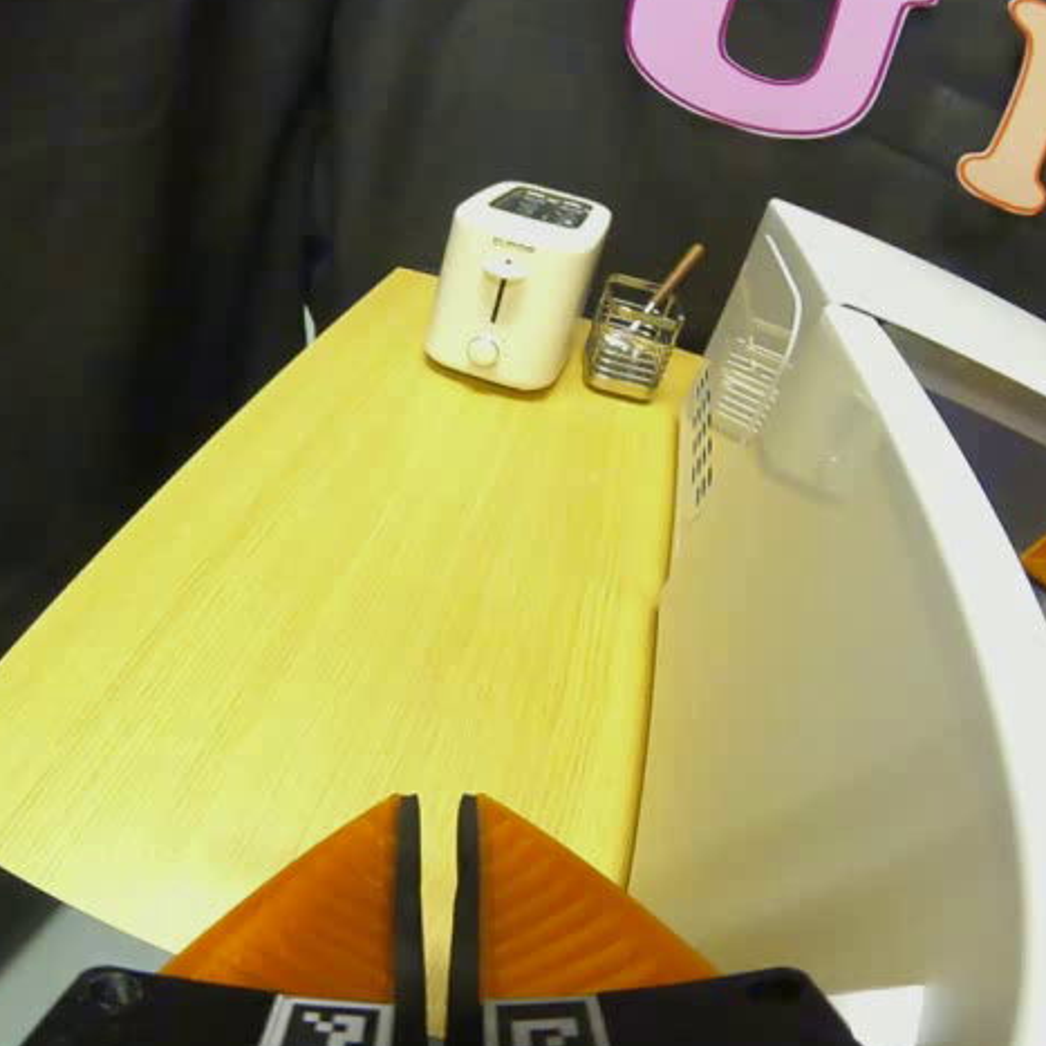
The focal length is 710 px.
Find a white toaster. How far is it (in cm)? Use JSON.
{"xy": [520, 254], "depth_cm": 53.4}
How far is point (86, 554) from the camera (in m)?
0.60
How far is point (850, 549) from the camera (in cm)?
20.8
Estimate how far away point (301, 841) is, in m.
0.29
